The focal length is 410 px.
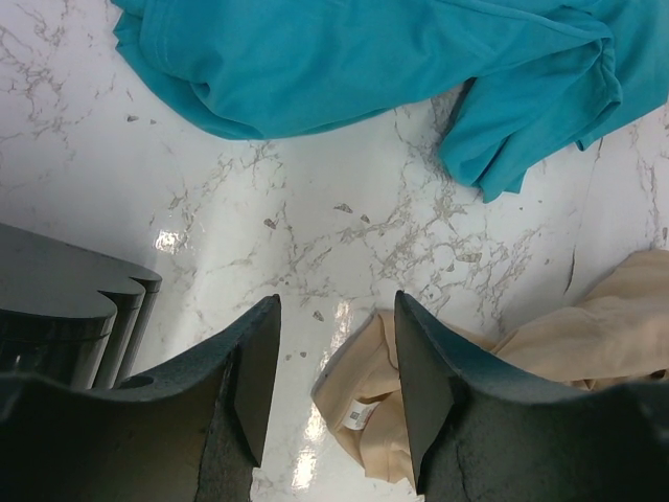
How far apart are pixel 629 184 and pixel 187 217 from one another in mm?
432

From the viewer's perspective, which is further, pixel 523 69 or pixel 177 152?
pixel 523 69

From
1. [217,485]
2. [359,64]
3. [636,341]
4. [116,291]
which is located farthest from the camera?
[636,341]

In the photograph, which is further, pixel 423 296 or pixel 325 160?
pixel 423 296

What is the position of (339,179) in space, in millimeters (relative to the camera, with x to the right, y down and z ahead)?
(-1, -61, 339)

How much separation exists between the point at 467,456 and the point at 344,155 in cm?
29.5

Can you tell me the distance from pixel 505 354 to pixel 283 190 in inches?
8.81

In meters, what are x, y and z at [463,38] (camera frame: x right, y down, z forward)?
(0.089, -0.155, 0.293)

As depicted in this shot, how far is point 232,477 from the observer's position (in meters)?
0.086

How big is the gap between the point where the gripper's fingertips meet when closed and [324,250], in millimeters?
191

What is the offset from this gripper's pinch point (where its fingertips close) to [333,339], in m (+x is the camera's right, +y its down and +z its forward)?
(-0.004, 0.054, 0.195)

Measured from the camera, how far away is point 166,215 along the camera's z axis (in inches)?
12.05

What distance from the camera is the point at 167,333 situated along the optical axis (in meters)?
0.310

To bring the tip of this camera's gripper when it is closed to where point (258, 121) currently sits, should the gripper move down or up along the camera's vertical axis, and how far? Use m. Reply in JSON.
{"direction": "up", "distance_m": 0.111}

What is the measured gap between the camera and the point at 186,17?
0.853 ft

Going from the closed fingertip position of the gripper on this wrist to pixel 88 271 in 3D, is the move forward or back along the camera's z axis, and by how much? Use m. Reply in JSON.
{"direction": "forward", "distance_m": 0.070}

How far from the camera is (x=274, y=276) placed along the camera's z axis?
329mm

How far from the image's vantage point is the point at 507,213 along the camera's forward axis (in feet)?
1.257

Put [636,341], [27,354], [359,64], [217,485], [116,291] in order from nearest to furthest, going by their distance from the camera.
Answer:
[217,485] → [27,354] → [116,291] → [359,64] → [636,341]

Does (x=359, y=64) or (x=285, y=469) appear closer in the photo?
(x=359, y=64)

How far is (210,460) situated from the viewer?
2.83 inches

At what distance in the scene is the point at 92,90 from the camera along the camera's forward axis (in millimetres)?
289

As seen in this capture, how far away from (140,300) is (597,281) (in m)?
0.418

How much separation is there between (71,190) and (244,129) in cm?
13.0

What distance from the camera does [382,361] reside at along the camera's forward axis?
33.3cm

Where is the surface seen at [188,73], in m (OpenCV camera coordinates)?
(-0.101, -0.119, 0.269)

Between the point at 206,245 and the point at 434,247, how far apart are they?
7.60 inches
